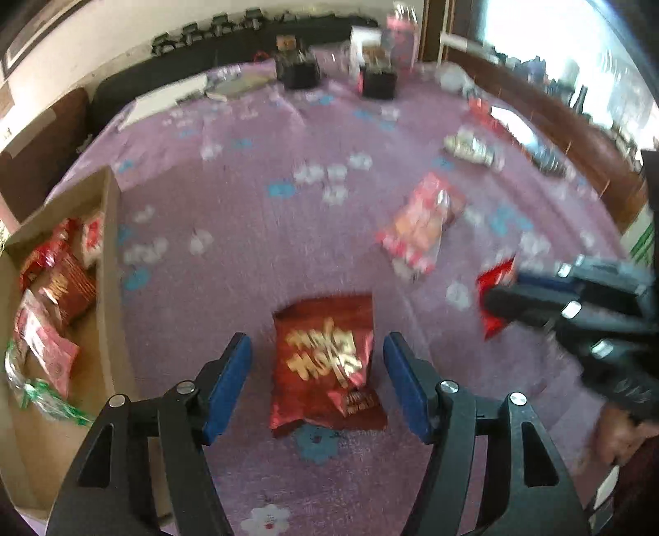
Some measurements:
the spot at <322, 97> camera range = 296 mm.
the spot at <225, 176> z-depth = 199 mm.
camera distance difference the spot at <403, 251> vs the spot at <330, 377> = 52 mm.
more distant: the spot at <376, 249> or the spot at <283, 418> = The spot at <376, 249>.
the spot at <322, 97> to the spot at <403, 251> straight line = 275 mm.
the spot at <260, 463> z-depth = 92 mm.
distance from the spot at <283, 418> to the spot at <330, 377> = 28 mm.
